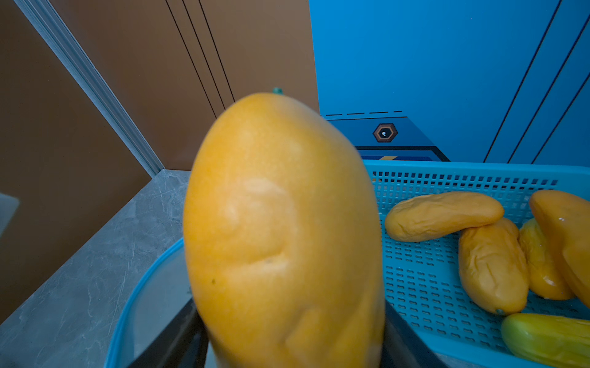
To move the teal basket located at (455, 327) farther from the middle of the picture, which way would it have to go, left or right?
right
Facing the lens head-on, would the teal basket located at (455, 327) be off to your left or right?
left
